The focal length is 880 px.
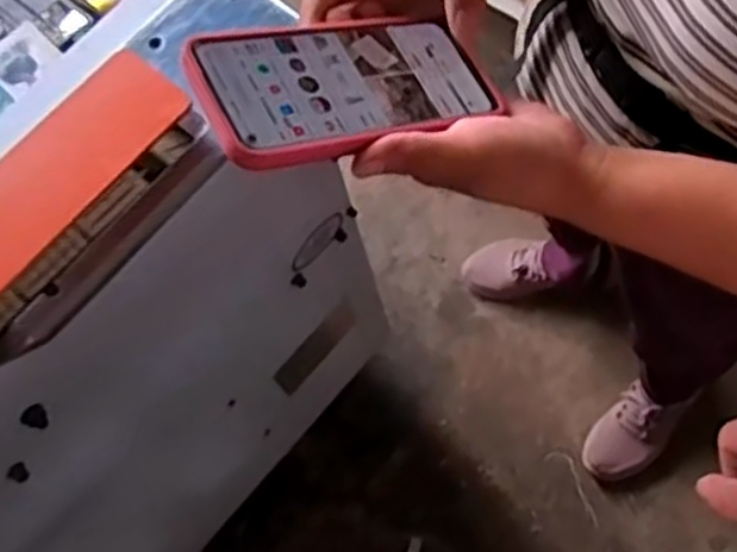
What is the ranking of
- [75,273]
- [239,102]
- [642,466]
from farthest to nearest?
[642,466] > [75,273] > [239,102]

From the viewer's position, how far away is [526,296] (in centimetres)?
148.1

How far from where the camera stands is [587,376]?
1.459 metres

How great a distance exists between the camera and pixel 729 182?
1.513 ft

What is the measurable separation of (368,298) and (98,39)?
1.828 feet

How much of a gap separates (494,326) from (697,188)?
106.8 cm

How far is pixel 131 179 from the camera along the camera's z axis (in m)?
0.698

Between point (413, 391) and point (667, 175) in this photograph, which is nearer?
point (667, 175)

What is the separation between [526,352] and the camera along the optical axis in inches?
58.55

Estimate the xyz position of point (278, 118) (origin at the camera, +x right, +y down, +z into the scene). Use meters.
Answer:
(-0.043, -0.075, 0.431)

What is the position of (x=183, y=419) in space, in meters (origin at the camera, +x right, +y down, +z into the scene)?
(-0.210, 0.165, 1.020)

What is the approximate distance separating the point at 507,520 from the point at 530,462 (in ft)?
0.337

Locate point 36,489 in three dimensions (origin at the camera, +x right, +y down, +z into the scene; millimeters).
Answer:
(-330, 214, 901)

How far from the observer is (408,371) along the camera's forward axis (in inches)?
59.20

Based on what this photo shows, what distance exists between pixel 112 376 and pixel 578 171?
62.2 cm

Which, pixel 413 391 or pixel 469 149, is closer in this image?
pixel 469 149

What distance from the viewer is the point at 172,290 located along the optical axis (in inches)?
37.60

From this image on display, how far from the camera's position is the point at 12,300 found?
668 millimetres

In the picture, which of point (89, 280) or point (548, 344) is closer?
point (89, 280)

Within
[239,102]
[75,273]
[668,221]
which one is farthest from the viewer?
[75,273]

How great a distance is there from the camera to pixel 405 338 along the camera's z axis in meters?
1.497

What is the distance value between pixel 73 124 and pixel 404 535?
95.8 cm

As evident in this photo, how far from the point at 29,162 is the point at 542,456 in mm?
998
